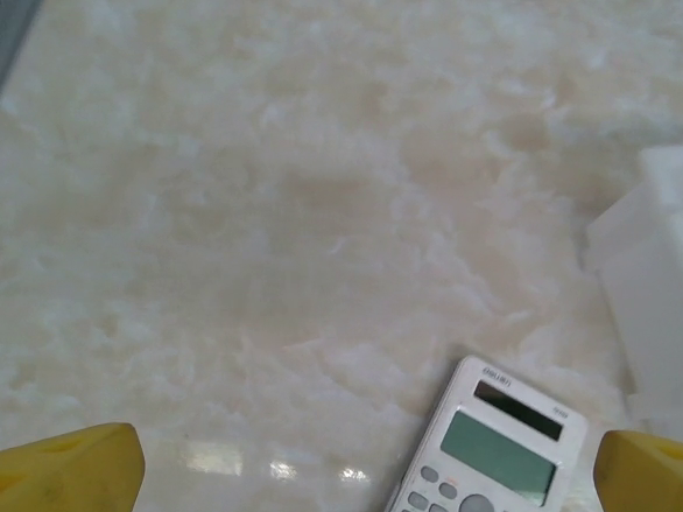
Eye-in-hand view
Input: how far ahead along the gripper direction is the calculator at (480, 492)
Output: 9.2 cm
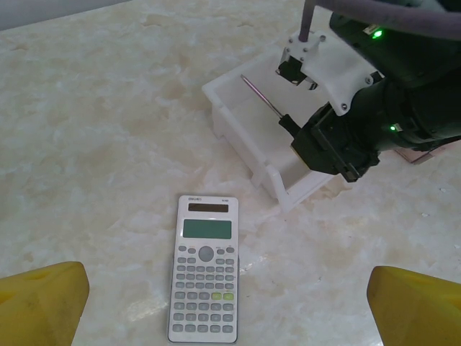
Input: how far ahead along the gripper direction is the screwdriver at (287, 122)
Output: 22.7 cm
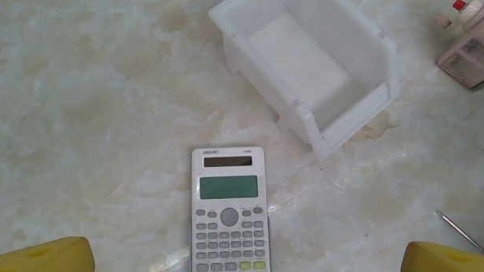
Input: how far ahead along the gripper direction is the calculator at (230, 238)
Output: 17.0 cm
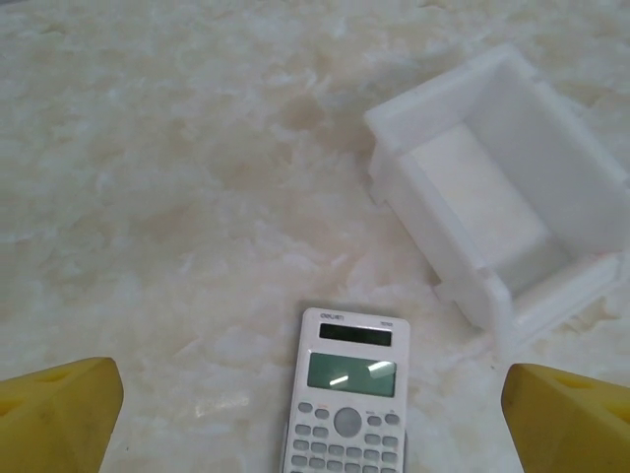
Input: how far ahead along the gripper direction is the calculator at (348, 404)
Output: 11.6 cm
